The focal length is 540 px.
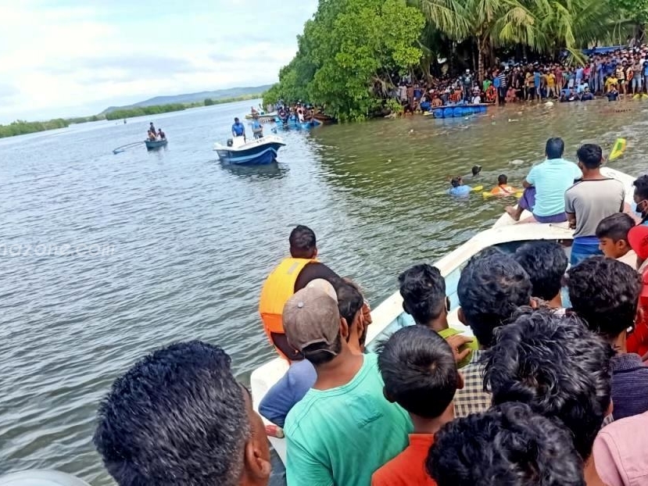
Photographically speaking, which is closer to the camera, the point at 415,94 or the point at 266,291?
the point at 266,291

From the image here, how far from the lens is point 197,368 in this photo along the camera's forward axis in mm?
1327

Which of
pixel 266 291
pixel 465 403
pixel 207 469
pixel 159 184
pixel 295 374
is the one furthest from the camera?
pixel 159 184

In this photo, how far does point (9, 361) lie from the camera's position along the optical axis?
7805 millimetres

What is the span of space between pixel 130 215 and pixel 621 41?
31.1 m

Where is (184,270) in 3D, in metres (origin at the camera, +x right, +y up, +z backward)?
(-2.62, -0.52, -10.32)

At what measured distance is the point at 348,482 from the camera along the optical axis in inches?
82.9

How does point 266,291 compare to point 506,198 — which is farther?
point 506,198

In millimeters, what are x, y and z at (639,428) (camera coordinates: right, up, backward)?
(927, -545, -1551)

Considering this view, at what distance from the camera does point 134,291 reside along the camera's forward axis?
959 centimetres

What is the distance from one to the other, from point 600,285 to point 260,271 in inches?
304

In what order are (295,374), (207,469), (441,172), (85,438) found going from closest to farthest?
(207,469) → (295,374) → (85,438) → (441,172)

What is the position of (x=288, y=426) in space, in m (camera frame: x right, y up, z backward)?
(-0.13, -0.70, -2.09)

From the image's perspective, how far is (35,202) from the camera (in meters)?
21.3

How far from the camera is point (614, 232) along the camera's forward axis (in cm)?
339

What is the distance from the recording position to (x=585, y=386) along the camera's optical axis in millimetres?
1525

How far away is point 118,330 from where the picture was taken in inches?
322

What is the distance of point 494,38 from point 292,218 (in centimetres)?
2232

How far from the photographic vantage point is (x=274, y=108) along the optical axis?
66732 millimetres

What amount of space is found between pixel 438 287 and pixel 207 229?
35.9ft

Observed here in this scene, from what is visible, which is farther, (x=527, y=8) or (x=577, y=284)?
(x=527, y=8)

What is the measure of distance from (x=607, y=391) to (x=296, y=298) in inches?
44.8

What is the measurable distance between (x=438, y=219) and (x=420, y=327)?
8.65m
